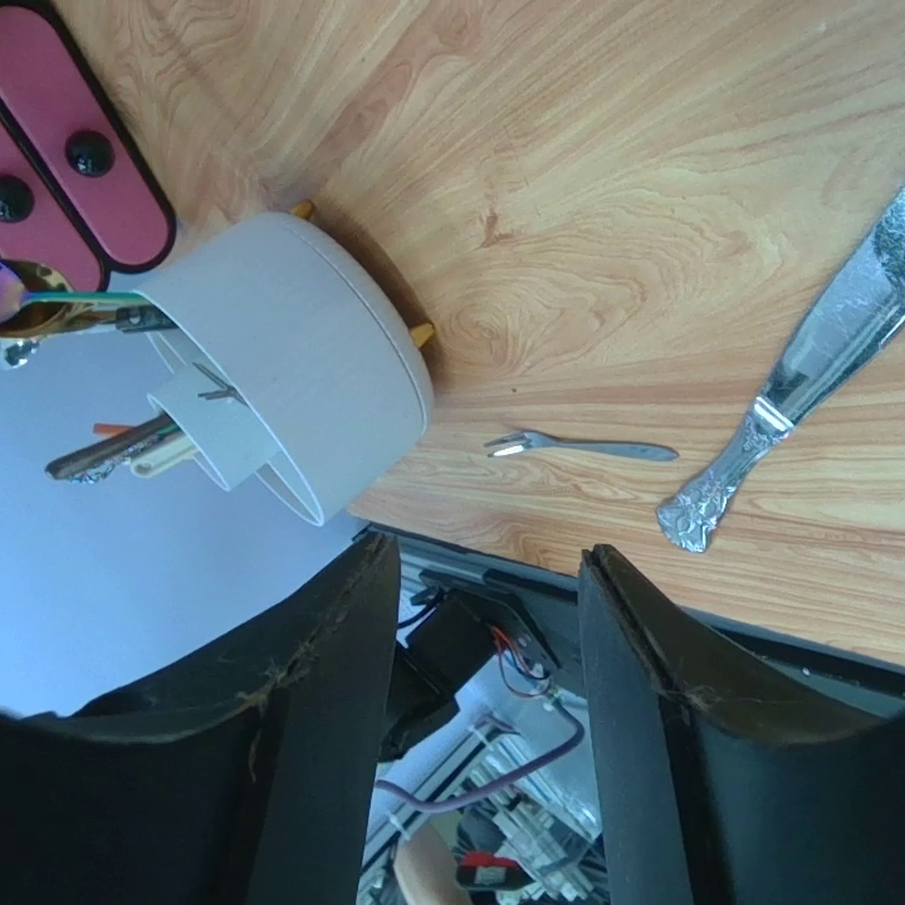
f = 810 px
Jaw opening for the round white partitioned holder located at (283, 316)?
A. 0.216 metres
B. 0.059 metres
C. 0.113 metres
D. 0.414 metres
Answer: C
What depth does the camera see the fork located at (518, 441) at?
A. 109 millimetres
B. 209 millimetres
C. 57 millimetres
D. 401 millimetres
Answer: D
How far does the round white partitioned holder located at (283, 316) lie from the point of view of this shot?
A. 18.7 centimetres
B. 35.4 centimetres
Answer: B
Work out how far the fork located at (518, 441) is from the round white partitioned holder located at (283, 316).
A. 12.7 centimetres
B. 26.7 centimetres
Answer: A
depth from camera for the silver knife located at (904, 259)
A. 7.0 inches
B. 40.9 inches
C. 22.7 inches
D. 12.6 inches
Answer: A
